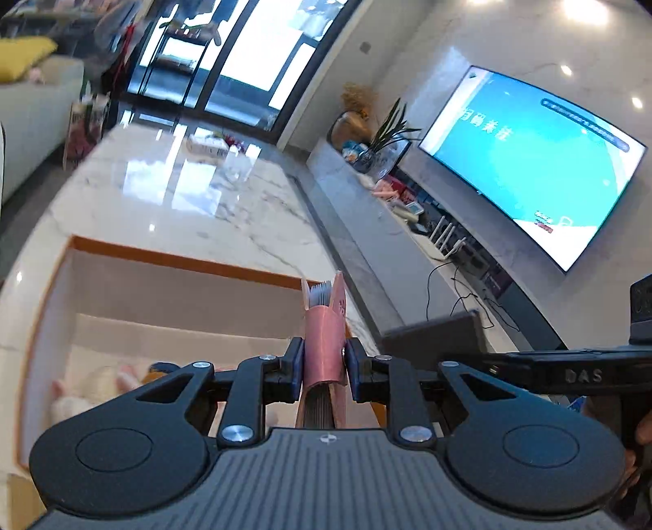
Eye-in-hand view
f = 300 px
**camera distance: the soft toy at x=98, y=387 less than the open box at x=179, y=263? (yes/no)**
yes

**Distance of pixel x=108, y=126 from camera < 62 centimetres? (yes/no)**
no

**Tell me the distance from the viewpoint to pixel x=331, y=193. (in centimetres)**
225.9 centimetres

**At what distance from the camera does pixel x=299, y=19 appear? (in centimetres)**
210.7 centimetres

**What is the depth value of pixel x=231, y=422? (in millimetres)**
63 millimetres

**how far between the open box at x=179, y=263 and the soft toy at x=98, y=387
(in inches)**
5.8 inches

